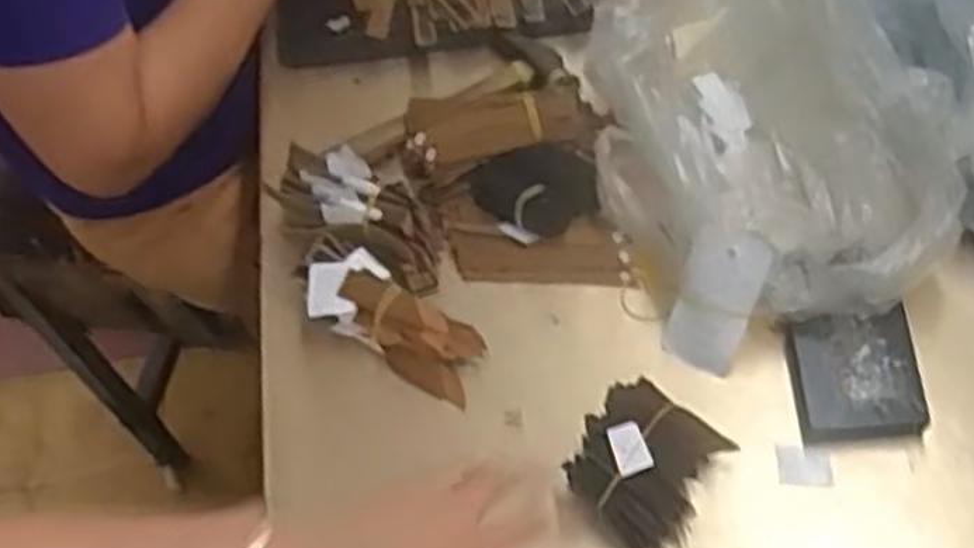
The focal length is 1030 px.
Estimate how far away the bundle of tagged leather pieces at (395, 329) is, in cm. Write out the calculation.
Endpoints: (308, 264), (469, 367)
Real span: about 13.4 cm
Apparent span = sqrt((469 - 308)^2 + (367 - 264)^2) = 191 px
Distance = focal length * real span / apparent span = 1030 * 13.4 / 191 = 72.3 cm
